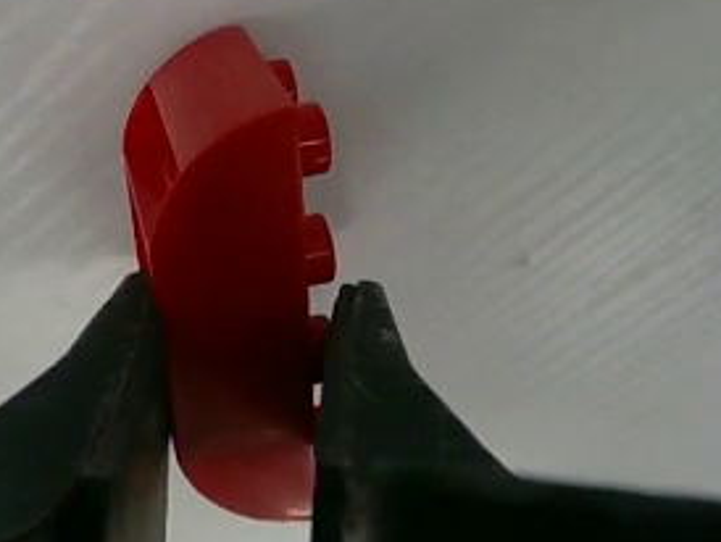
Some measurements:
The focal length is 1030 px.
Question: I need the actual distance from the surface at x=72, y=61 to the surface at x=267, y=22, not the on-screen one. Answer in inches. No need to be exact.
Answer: About 1 inch apart.

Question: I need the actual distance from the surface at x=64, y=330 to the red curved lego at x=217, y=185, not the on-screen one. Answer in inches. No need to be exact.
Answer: About 2 inches apart.

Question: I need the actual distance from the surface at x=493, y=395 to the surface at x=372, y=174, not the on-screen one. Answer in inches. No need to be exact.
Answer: About 2 inches apart.

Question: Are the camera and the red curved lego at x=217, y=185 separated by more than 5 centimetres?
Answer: yep

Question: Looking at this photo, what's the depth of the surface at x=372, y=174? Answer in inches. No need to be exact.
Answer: Looks like 6 inches.

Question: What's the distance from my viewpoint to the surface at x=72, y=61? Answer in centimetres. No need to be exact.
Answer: The camera is 14 centimetres from the surface at x=72, y=61.

